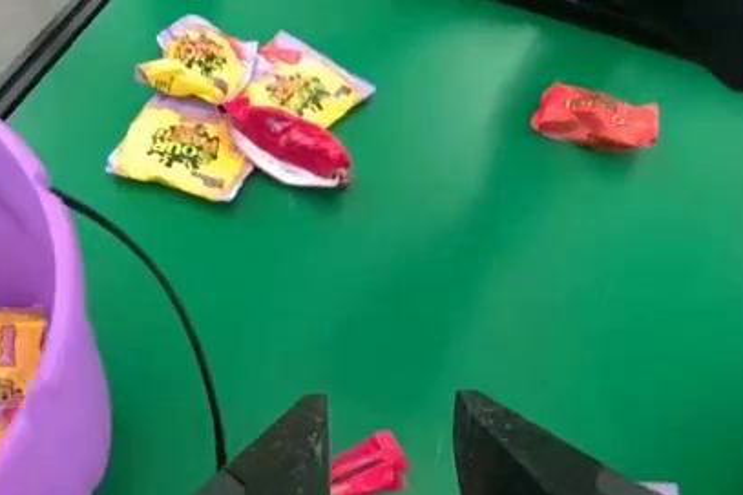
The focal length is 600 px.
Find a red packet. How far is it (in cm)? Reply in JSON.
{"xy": [581, 117], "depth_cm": 39.2}
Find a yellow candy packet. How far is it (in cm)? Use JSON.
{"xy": [205, 66], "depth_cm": 36.3}
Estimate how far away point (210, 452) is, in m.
0.273
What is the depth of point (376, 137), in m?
0.381
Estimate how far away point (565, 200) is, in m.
0.375
